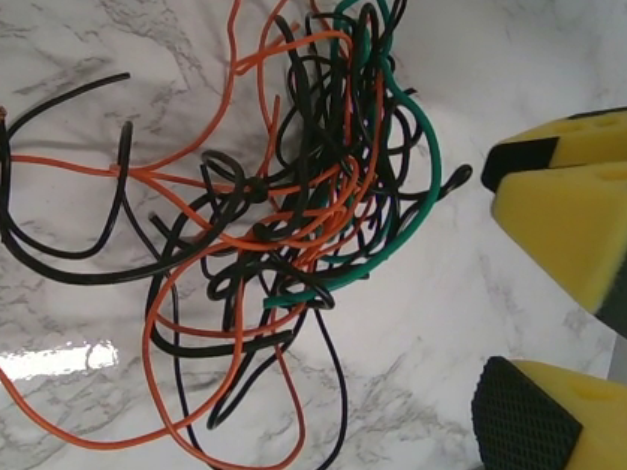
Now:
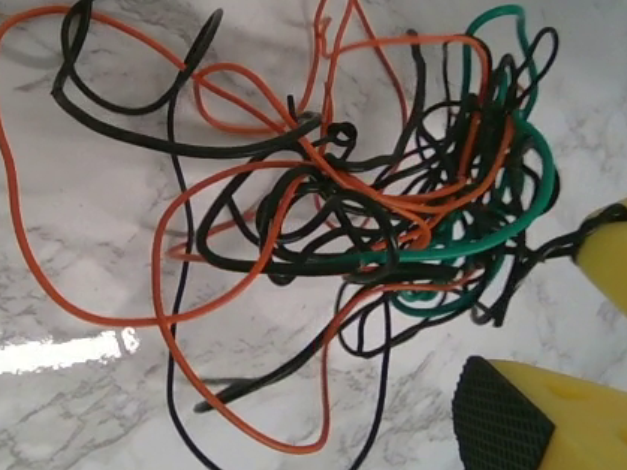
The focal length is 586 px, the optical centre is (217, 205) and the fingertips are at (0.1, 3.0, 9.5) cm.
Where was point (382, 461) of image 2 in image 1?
[355, 459]
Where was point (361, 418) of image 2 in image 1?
[334, 416]
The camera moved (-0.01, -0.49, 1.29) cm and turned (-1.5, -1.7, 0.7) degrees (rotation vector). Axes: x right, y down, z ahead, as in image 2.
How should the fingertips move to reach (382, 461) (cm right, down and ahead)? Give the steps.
In image 1: (355, 459)
Lens distortion: small
Corrected for the turn = (355, 459) rotated by (1.5, 1.7, -0.7) degrees = (375, 441)
Parallax in y = 441 - 461 = -20 px
Pixels from centre = 441 - 205 = 236 px
Depth = (focal length · move down - pixels from centre · move ahead) / parallax = (586 · (-0.49) - 236 · 1.29) / (-20) = (-287.14 - 304.44) / (-20) = -591.58 / (-20) = 29.6 cm
Right of the camera ≈ 8.4 cm
Down from the camera ≈ 13.1 cm
Offset = (right, down, depth) - fingertips = (8.4, 13.1, 29.6) - (0.1, 3.0, 9.5) = (8.3, 10.1, 20.1) cm
Would closing now pinch that exact spot? no
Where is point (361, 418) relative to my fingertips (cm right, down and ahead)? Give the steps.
In image 1: (334, 416)
Lens distortion: small
Corrected for the turn = (334, 416) rotated by (1.5, 1.7, -0.7) degrees = (354, 399)
Parallax in y = 399 - 418 = -19 px
Pixels from centre = 399 - 205 = 194 px
Depth = (focal length · move down - pixels from centre · move ahead) / parallax = (586 · (-0.49) - 194 · 1.29) / (-19) = (-287.14 - 250.26) / (-19) = -537.4 / (-19) = 28.3 cm
Right of the camera = (x - centre x) · depth / focal length = (361 - 217) · 28.3 / 586 = 7.0 cm
Down from the camera = (y - centre y) · depth / focal length = (418 - 205) · 28.3 / 586 = 10.3 cm
Offset = (right, down, depth) - fingertips = (7.0, 10.3, 28.3) - (0.1, 3.0, 9.5) = (6.9, 7.3, 18.8) cm
Would closing now pinch that exact spot? no
